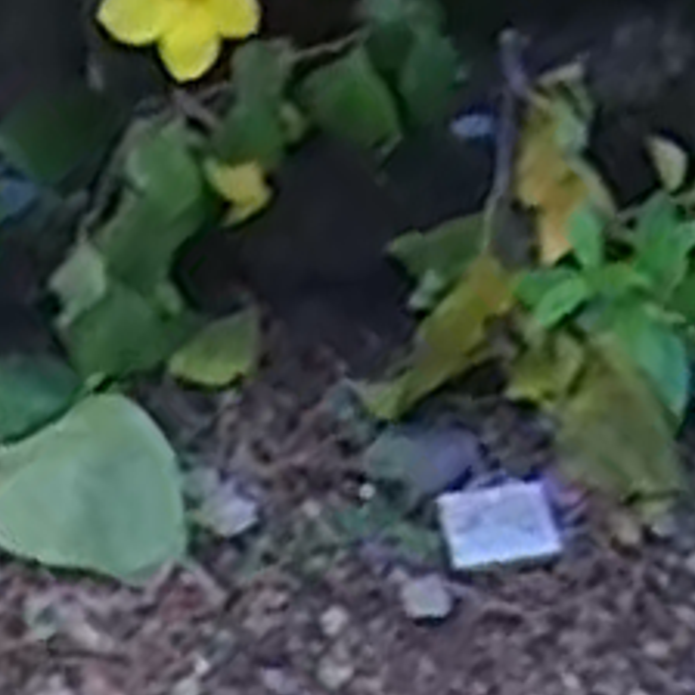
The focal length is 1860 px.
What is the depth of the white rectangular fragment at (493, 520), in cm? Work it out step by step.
Edge pixels: (439, 525), (560, 525)
True size ≈ 5.2 cm
Apparent size = 560 - 439 = 121 px
Depth = focal length · true size / apparent size = 1860 · 5.2 / 121 = 79.9 cm
